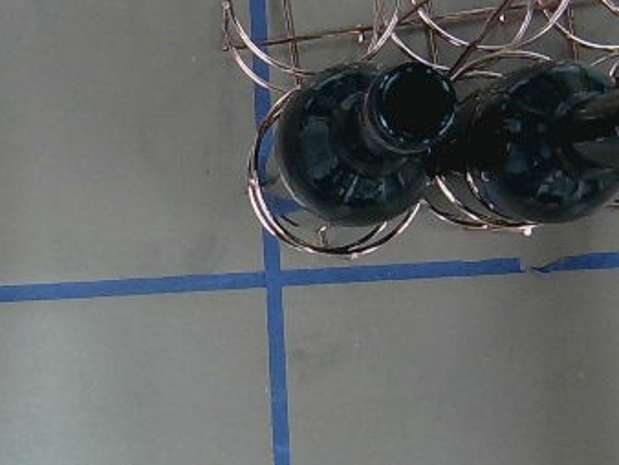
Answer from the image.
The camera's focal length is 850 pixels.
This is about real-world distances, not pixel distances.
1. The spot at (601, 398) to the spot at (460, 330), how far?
Approximately 9.7 centimetres
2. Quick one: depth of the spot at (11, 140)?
Approximately 50.3 centimetres
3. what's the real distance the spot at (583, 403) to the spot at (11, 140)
Approximately 38.7 centimetres
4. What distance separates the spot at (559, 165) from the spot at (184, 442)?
Approximately 28.3 centimetres
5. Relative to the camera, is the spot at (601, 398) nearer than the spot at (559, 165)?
No
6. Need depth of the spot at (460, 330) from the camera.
Approximately 53.1 centimetres
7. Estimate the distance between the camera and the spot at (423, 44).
Approximately 53.2 centimetres
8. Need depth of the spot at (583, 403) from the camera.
Approximately 53.8 centimetres
